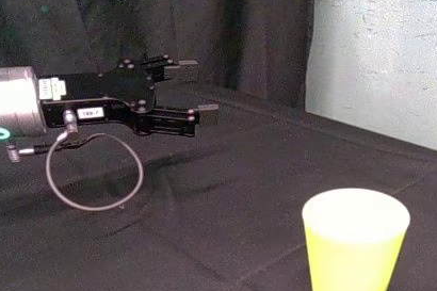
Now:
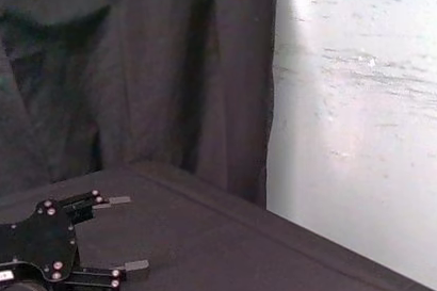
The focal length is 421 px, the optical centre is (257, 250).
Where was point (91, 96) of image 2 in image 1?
[140, 15]
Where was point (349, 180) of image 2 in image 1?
[387, 98]
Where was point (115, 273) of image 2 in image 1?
[191, 111]
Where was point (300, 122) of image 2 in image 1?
[338, 43]
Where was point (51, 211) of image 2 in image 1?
[131, 66]
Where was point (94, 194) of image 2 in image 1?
[165, 57]
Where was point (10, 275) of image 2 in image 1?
[101, 113]
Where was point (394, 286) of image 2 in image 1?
[435, 159]
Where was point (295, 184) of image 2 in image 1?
[333, 110]
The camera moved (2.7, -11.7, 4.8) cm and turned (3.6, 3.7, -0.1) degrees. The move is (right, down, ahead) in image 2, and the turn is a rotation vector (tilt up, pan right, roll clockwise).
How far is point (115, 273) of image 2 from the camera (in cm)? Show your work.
Match in image 1: (191, 111)
Lens distortion: small
Without the rotation = (191, 111) rotated by (-3.6, -3.7, 0.1) degrees = (165, 138)
Parallax in y = 138 − 273 = -135 px
Pixels from centre = 138 − 250 = -112 px
Depth = (focal length × move down − pixels from centre × move ahead) / parallax = (421 × (-11.7) − (-112) × 4.8) / (-135) = (-4925.7 − (-537.6)) / (-135) = -4388.1 / (-135) = 32.5 cm
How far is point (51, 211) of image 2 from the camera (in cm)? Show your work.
Match in image 1: (131, 66)
Lens distortion: small
Without the rotation = (131, 66) rotated by (-3.6, -3.7, 0.1) degrees = (105, 93)
Parallax in y = 93 − 211 = -118 px
Pixels from centre = 93 − 250 = -157 px
Depth = (focal length × move down − pixels from centre × move ahead) / parallax = (421 × (-11.7) − (-157) × 4.8) / (-118) = (-4925.7 − (-753.6)) / (-118) = -4172.1 / (-118) = 35.4 cm
